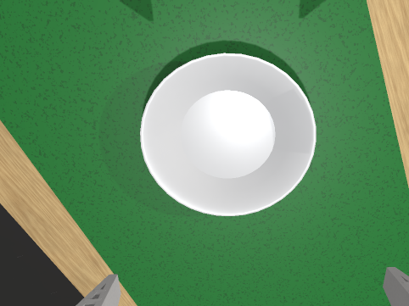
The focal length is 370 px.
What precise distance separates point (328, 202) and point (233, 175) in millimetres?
108

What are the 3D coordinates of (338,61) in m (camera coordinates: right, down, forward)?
(0.118, -0.081, 0.325)

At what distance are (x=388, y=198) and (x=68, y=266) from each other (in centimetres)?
37.3

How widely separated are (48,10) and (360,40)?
0.266 meters

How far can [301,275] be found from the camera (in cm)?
43.0

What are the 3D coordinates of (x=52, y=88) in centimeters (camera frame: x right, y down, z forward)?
(-14.0, -5.9, 35.2)

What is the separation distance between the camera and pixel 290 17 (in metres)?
0.313

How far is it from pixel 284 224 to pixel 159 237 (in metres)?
0.141

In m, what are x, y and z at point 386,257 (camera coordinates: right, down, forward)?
(0.211, 0.121, 0.412)

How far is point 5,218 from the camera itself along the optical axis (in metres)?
1.257

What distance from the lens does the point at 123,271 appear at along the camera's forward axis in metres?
0.442

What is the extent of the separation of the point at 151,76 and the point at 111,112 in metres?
0.054

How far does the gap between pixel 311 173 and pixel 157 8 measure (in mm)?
212

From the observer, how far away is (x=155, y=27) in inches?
12.74

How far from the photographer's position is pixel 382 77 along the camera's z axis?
1.079 feet

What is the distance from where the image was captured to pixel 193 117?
1.151 ft

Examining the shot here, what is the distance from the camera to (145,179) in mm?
387

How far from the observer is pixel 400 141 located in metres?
0.353
